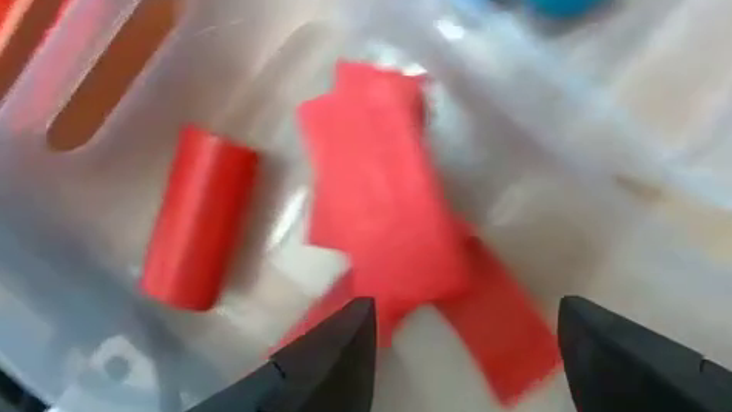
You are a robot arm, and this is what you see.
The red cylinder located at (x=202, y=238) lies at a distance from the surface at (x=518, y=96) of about 131mm.
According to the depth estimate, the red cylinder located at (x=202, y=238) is 197mm from the camera.
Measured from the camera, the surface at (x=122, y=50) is 216mm away.
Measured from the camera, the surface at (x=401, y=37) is 194mm away.
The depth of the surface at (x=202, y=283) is 202mm.
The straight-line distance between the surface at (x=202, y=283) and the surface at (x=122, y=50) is 100mm.
